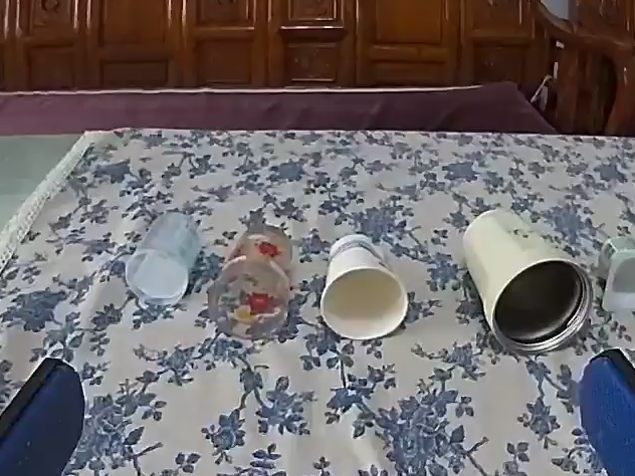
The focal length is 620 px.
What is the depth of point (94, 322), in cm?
51.3
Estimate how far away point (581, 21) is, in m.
1.534
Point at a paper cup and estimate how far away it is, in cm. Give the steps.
Position in the image: (365, 299)
Endpoints: (325, 280), (407, 297)
Apparent span = √((407 - 325)² + (297 - 280)²) = 84 px
Actual span ≈ 7.0 cm
Depth = focal length · actual span / apparent span = 620 · 7.0 / 84 = 51.7 cm
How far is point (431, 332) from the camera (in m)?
0.519
